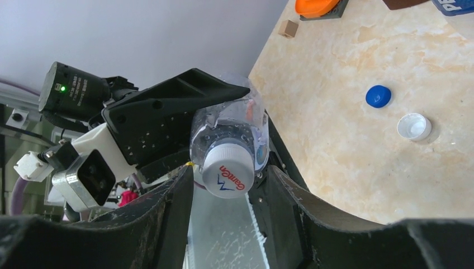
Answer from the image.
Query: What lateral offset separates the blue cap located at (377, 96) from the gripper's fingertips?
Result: 19.5cm right
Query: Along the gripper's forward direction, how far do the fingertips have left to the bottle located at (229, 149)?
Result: around 0.7cm
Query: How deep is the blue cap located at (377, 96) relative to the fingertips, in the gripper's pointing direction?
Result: around 17.0cm
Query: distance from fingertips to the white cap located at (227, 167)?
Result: around 0.9cm
